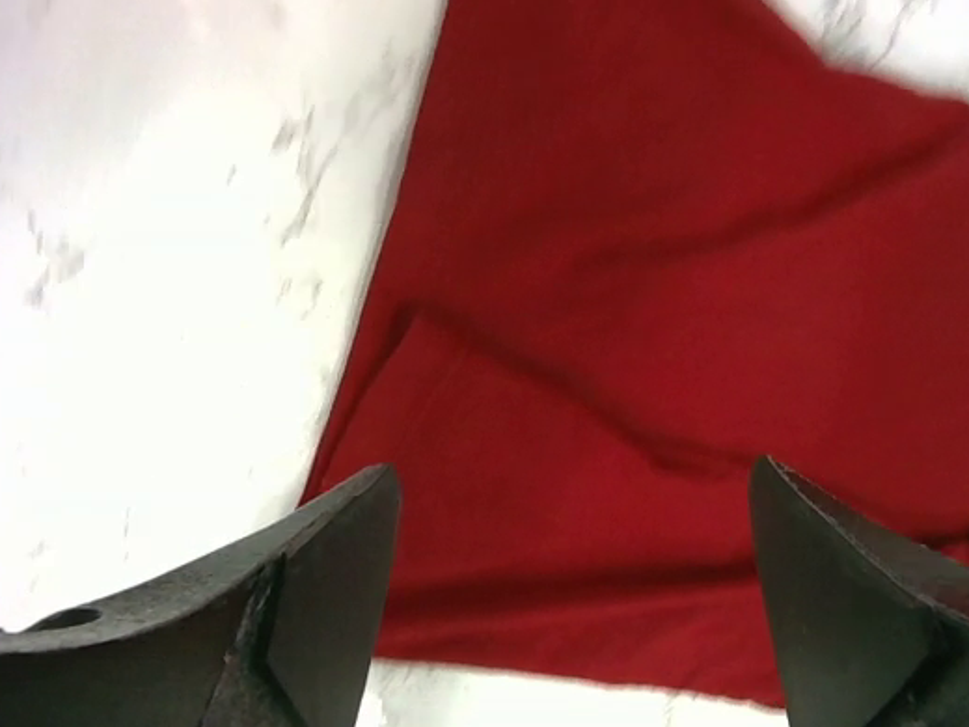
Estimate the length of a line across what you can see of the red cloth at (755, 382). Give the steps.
Actual size ~ 33.0 cm
Opposite edges: (718, 692), (797, 37)
Size in pixels = sqrt((797 - 718)**2 + (692 - 37)**2) = 660 px
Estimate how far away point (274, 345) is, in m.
0.275
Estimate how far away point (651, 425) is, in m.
0.337
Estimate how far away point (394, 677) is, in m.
0.337
